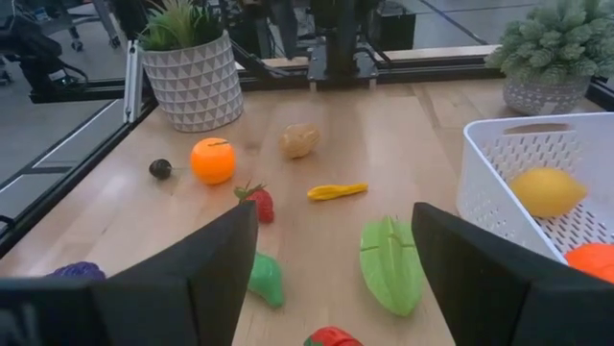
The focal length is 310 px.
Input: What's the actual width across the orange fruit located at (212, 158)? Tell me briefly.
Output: About 49 millimeters.
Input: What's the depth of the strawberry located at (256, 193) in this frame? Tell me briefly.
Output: Roughly 311 millimeters from the viewpoint.
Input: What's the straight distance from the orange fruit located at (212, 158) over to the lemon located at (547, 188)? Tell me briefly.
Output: Approximately 326 millimeters.
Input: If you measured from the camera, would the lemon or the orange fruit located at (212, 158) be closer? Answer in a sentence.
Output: I'd say the lemon.
